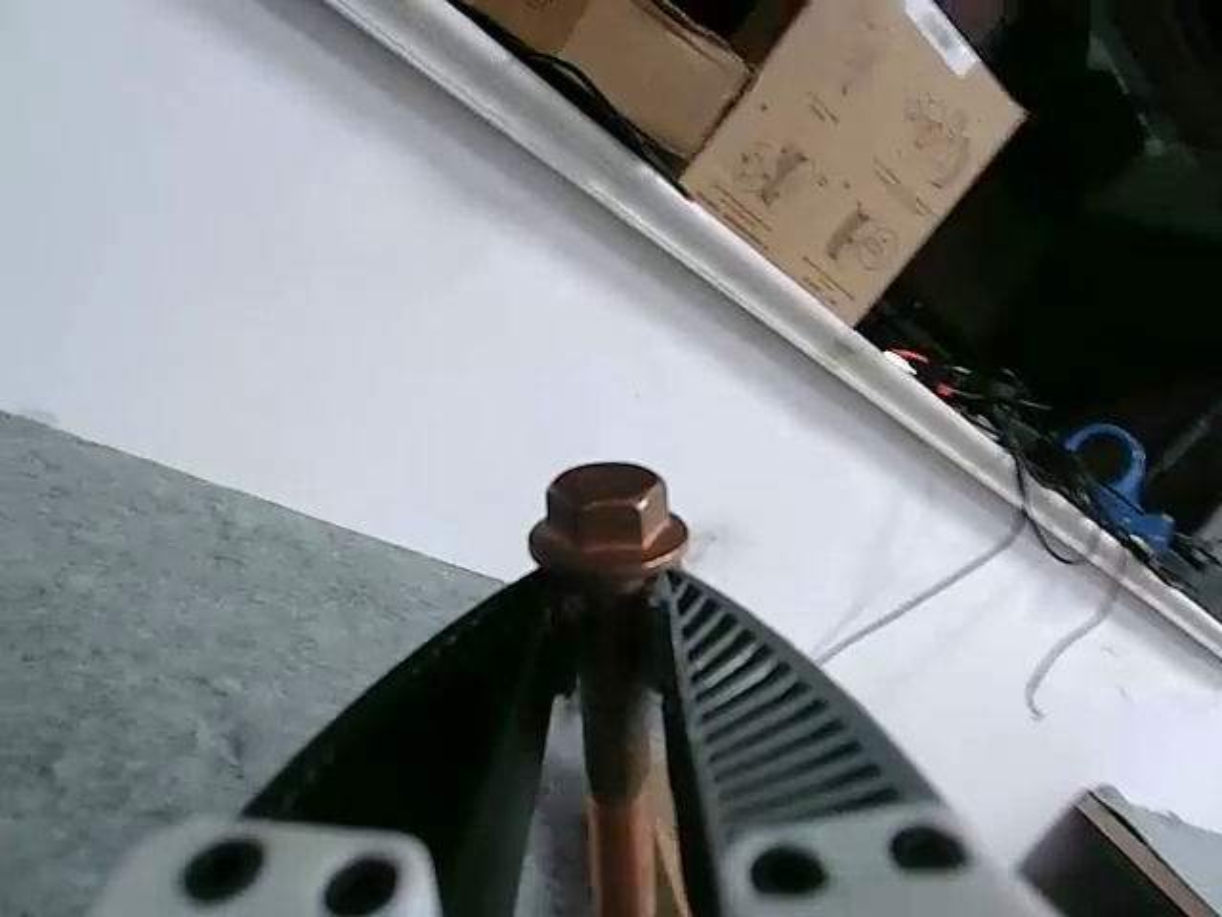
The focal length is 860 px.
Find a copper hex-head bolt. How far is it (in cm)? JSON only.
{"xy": [608, 526], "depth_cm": 11.9}
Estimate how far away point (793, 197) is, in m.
0.54
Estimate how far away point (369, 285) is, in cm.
45.2
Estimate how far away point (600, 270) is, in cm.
51.2
